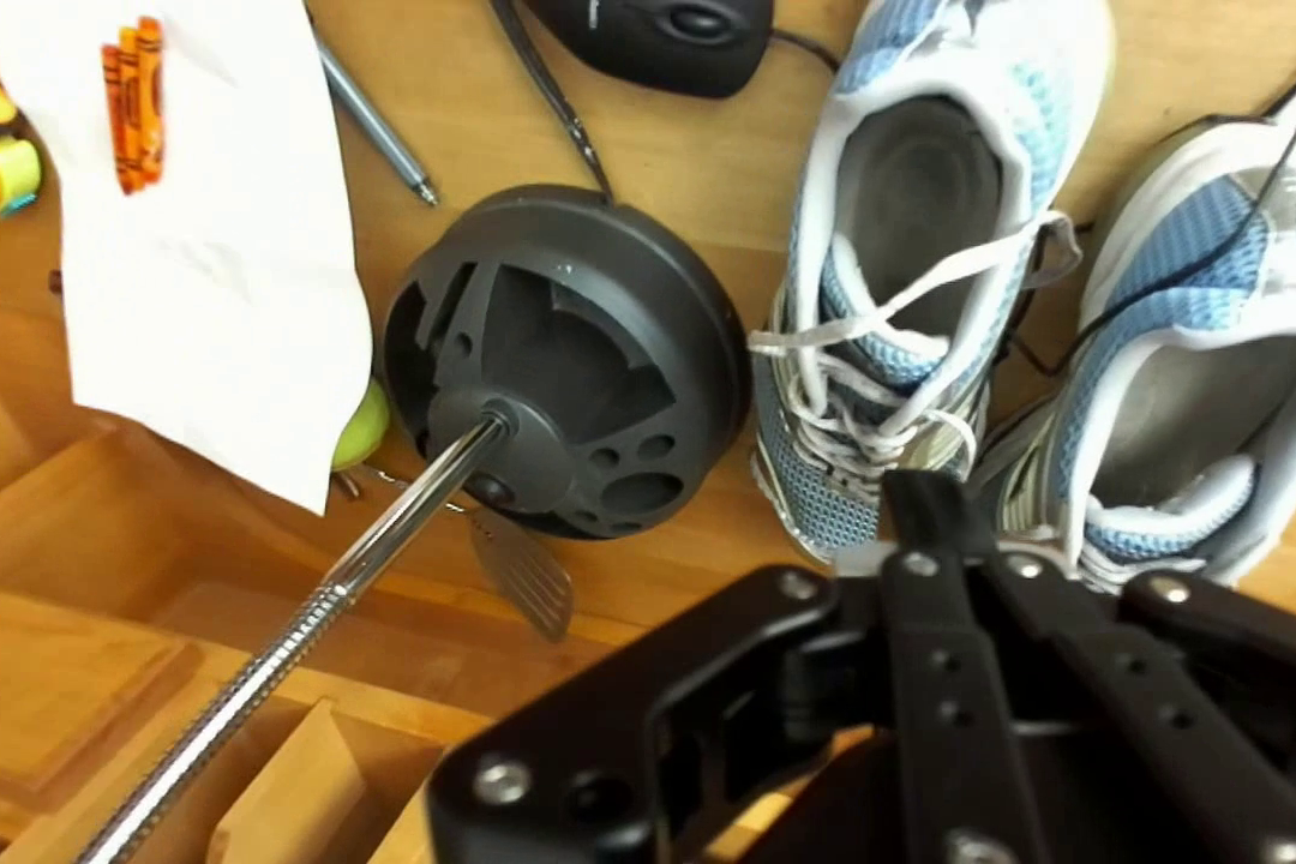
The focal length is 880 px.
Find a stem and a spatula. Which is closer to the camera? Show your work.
Stem: pixel (331, 600), depth: about 28.4 cm
Spatula: pixel (525, 576), depth: about 55.5 cm
Comparison: 28.4 < 55.5
Closer: stem
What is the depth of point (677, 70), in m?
0.325
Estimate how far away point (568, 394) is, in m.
0.378
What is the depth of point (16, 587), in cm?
54.2
